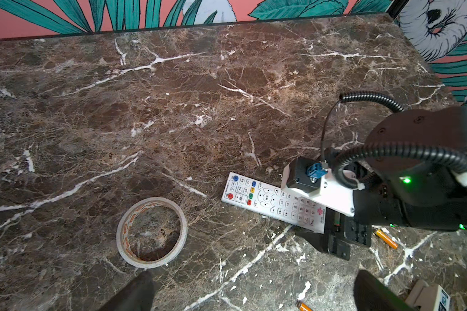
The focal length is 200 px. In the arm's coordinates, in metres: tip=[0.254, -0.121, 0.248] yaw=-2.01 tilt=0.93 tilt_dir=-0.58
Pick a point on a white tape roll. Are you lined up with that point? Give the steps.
White tape roll: pixel (148, 203)
Going straight down, the gripper lands at: (221, 273)
Gap right in the picture ≈ -0.114 m
Gap up in the picture ≈ 0.089 m
Picture right, in the arm's axes = (cos(yaw), sin(yaw)) = (cos(-2.01), sin(-2.01)) = (-0.425, -0.905)
Picture up, in the arm's axes = (-sin(yaw), cos(yaw)) = (0.905, -0.425)
Move = gap right × picture right + gap up × picture up = -0.114 × (-0.425, -0.905) + 0.089 × (0.905, -0.425) = (0.129, 0.065) m
Goal = tip + move = (0.254, -0.121) + (0.129, 0.065) = (0.383, -0.056) m
Distance to move = √(0.129² + 0.065²) = 0.144 m
Lined up (within 0.02 m)? 0.144 ≥ 0.02, so no
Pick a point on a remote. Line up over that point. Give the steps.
Remote: pixel (251, 194)
Going straight down, the gripper lands at: (221, 273)
Gap right in the picture ≈ 0.042 m
Gap up in the picture ≈ 0.111 m
Picture right, in the arm's axes = (cos(yaw), sin(yaw)) = (cos(-2.01), sin(-2.01)) = (-0.425, -0.905)
Picture up, in the arm's axes = (-sin(yaw), cos(yaw)) = (0.905, -0.425)
Move = gap right × picture right + gap up × picture up = 0.042 × (-0.425, -0.905) + 0.111 × (0.905, -0.425) = (0.083, -0.085) m
Goal = tip + move = (0.254, -0.121) + (0.083, -0.085) = (0.337, -0.206) m
Distance to move = √(0.083² + (-0.085)²) = 0.119 m
Lined up to begin with (within 0.02 m)? 0.119 ≥ 0.02, so no
